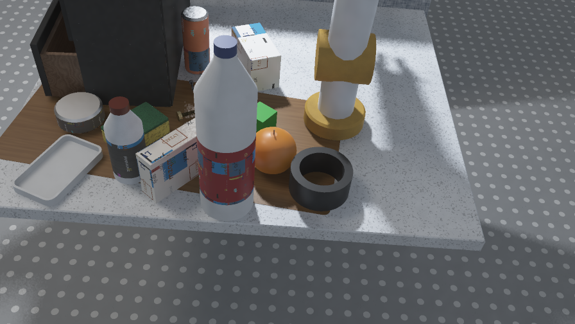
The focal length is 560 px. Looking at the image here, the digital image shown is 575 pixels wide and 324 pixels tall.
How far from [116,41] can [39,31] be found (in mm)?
159

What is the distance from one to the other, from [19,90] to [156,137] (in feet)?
4.71

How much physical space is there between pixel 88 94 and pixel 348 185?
0.52 m

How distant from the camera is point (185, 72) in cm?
116.5

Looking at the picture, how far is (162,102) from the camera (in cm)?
107.6

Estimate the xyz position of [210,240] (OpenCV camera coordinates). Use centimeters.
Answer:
(-24.0, 24.6, 173.7)

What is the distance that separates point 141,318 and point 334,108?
2.913 feet

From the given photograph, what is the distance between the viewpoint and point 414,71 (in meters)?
1.23

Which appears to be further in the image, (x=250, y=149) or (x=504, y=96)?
(x=504, y=96)

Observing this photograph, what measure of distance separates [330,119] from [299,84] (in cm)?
16.1

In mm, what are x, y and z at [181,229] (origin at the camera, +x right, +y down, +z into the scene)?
(-174, 110, 913)

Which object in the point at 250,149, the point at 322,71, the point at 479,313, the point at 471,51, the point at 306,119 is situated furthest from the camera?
the point at 471,51

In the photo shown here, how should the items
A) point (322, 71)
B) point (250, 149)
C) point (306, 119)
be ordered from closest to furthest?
point (250, 149) → point (322, 71) → point (306, 119)

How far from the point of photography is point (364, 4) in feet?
2.74

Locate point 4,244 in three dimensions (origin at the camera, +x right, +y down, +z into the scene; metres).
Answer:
(-0.852, 0.249, 1.674)

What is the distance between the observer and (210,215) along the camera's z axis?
35.42 inches

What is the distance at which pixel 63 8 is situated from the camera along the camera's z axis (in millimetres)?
937

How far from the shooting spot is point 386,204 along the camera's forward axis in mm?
949

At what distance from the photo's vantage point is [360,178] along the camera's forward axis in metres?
0.99

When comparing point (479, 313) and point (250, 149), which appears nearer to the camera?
point (250, 149)

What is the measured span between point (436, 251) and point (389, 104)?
79.3 centimetres

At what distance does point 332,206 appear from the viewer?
0.92 meters

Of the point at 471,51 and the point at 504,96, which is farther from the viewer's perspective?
the point at 471,51
